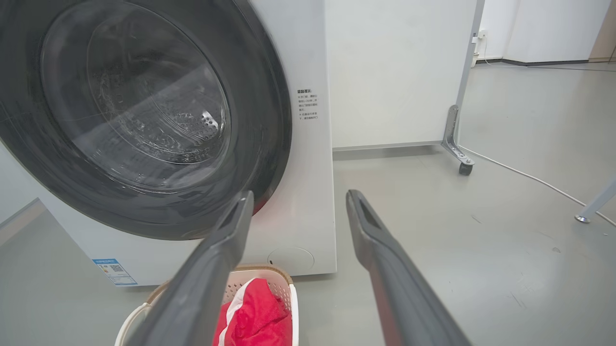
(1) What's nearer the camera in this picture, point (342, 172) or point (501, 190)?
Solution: Point (501, 190) is closer to the camera.
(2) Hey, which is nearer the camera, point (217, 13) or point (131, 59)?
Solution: Point (217, 13), by the look of it.
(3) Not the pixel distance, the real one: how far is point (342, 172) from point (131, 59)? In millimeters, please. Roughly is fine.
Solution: roughly 876 millimetres
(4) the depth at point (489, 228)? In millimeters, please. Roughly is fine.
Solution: 710 millimetres from the camera.
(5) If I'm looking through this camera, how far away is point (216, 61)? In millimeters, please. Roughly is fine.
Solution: Around 339 millimetres.
